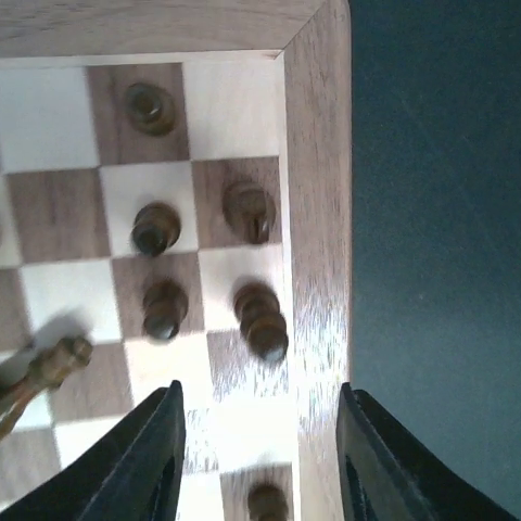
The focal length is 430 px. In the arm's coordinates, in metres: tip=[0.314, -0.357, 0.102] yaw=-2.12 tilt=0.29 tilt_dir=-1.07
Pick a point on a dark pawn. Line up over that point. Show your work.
Dark pawn: pixel (256, 306)
Where the gripper would land: (250, 363)
Gap right in the image ~ 0.005 m
Gap up in the image ~ 0.010 m
Image right, in the arm's axes = (cos(yaw), sin(yaw)) = (cos(-2.12), sin(-2.12)) = (-0.522, -0.853)
Image up, in the arm's axes = (-sin(yaw), cos(yaw)) = (0.853, -0.522)
Move = gap right * image right + gap up * image up = 0.005 * (-0.522, -0.853) + 0.010 * (0.853, -0.522) = (0.006, -0.009) m
Target = tip + move = (0.314, -0.357) + (0.006, -0.009) = (0.320, -0.366) m
Length of the move = sqrt(0.006**2 + (-0.009)**2) = 0.011 m
Lined up already (within 0.02 m)? 0.011 < 0.02, so yes
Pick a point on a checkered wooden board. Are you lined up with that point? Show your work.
Checkered wooden board: pixel (30, 152)
Where the gripper would land: (250, 363)
Gap right in the image ~ -0.066 m
Gap up in the image ~ 0.059 m
Image right, in the arm's axes = (cos(yaw), sin(yaw)) = (cos(-2.12), sin(-2.12)) = (-0.522, -0.853)
Image up, in the arm's axes = (-sin(yaw), cos(yaw)) = (0.853, -0.522)
Move = gap right * image right + gap up * image up = -0.066 * (-0.522, -0.853) + 0.059 * (0.853, -0.522) = (0.085, 0.026) m
Target = tip + move = (0.314, -0.357) + (0.085, 0.026) = (0.399, -0.331) m
Length of the move = sqrt(0.085**2 + 0.026**2) = 0.089 m
Lined up (within 0.02 m)? 0.089 >= 0.02, so no
